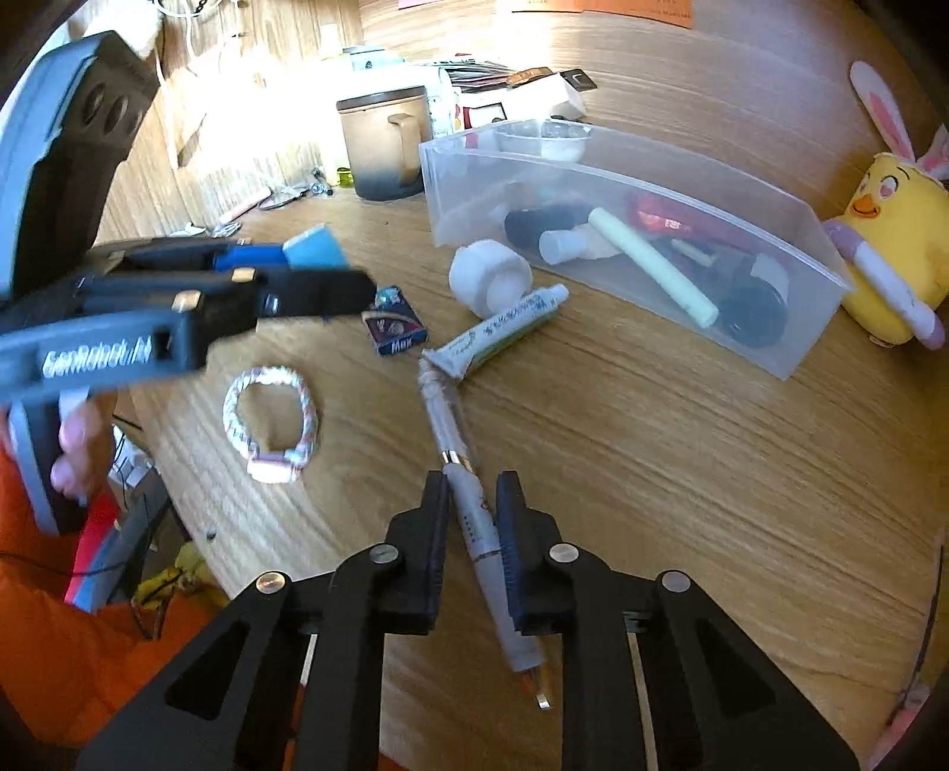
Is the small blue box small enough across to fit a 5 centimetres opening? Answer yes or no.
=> yes
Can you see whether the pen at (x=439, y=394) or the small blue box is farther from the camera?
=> the small blue box
